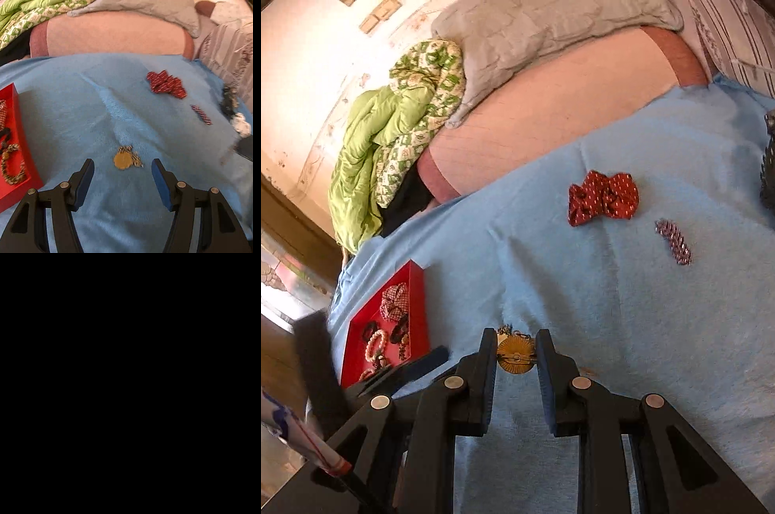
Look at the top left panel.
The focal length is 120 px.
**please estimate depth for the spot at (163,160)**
I'd estimate 15.6 centimeters.

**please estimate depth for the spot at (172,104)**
I'd estimate 24.2 centimeters.

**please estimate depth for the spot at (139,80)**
I'd estimate 27.5 centimeters.

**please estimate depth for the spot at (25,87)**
I'd estimate 20.8 centimeters.

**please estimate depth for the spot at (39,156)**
I'd estimate 13.0 centimeters.

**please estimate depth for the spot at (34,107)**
I'd estimate 17.7 centimeters.

